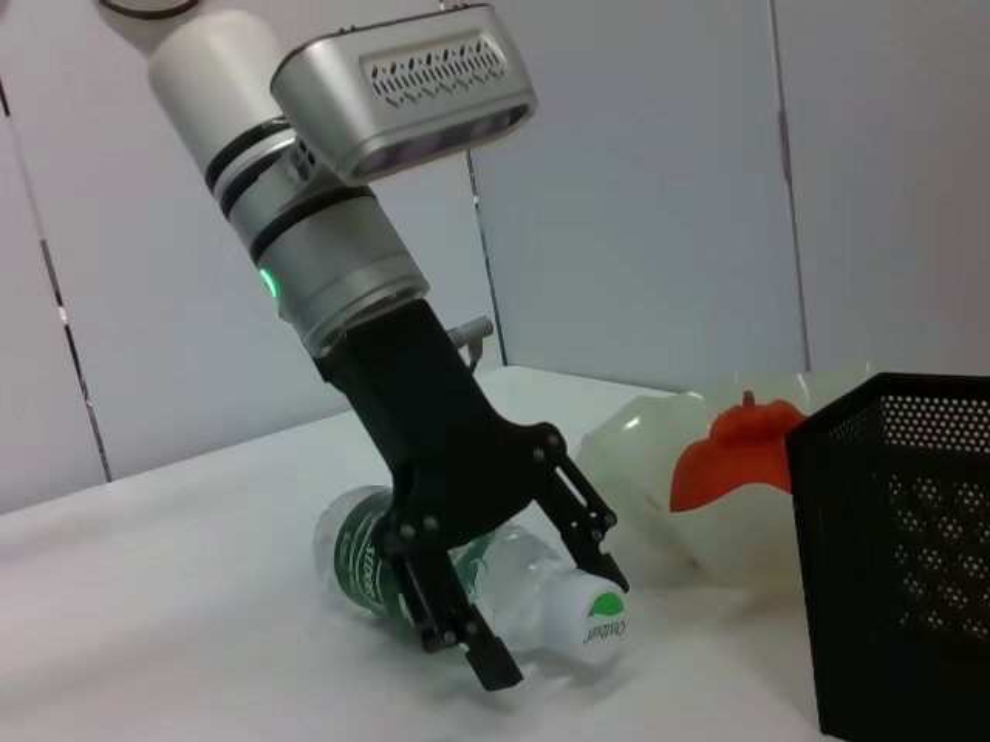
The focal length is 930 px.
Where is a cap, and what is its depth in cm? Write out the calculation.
Pixel: (582, 622)
Edges: (543, 603), (624, 632)
Apparent size = √((624 - 543)² + (632 - 603)²) = 86 px
Real size ≈ 3.4 cm
Distance = focal length · real size / apparent size = 930 · 3.4 / 86 = 36.8 cm
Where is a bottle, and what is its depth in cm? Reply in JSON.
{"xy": [537, 602], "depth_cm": 37.9}
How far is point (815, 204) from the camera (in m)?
0.622
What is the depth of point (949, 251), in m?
0.552
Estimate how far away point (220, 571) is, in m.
0.573
